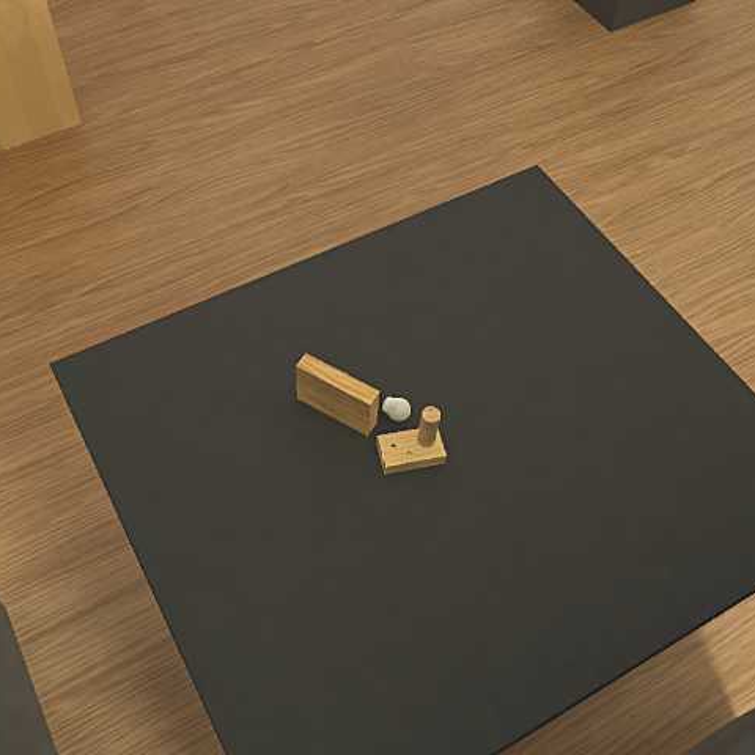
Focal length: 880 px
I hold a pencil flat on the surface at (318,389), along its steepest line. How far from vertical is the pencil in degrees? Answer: approx. 0°
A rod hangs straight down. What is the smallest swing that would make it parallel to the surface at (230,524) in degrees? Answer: approx. 90°
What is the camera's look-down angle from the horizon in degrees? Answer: approx. 57°
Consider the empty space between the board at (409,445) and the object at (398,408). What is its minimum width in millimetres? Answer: approx. 17 mm
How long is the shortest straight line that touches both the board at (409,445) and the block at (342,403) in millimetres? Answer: approx. 13 mm
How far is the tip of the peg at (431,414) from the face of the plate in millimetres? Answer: approx. 56 mm
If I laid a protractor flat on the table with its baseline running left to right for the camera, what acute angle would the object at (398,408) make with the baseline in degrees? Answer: approx. 26°
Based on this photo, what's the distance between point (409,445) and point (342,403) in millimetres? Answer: approx. 90 mm
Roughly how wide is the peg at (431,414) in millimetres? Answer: approx. 20 mm
